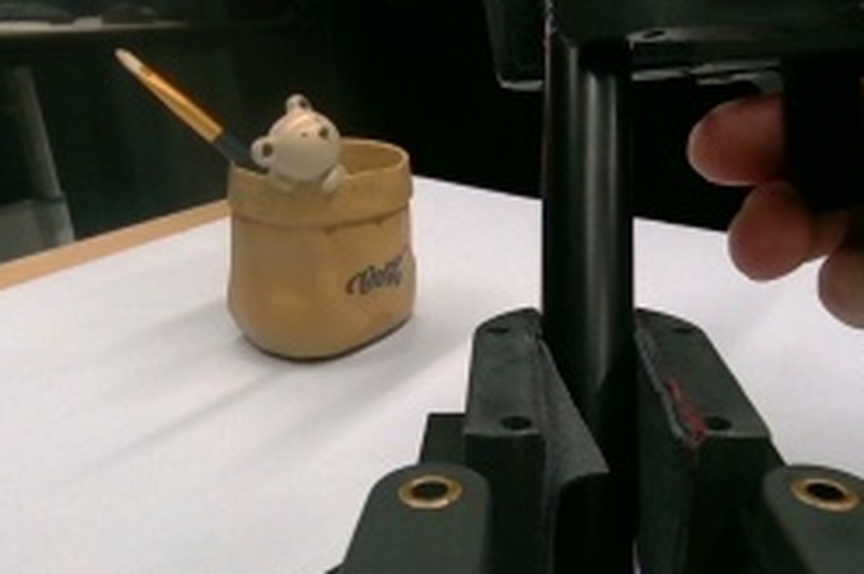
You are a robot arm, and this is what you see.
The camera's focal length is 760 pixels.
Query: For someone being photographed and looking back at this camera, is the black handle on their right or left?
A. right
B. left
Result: B
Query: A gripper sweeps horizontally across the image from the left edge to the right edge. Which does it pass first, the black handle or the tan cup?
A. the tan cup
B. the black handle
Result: A
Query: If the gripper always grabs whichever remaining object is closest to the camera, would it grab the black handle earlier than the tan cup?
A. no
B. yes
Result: B
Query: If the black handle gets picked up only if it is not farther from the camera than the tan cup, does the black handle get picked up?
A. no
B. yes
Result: B
